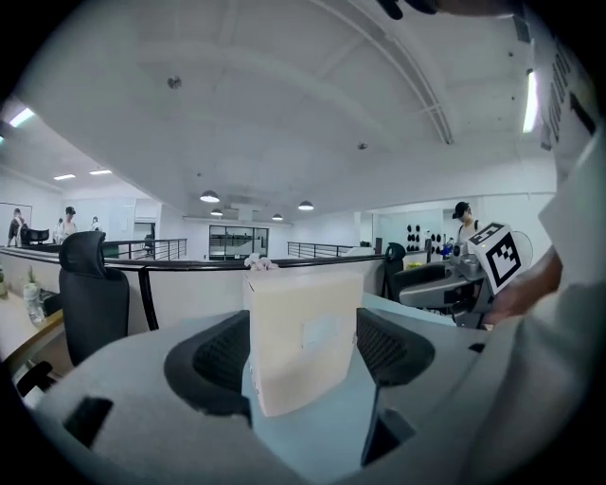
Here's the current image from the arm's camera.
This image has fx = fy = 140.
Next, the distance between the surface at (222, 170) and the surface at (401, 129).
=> 5.10 m
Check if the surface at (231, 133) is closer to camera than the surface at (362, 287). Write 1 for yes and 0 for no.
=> 0
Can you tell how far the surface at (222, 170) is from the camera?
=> 4.07 m
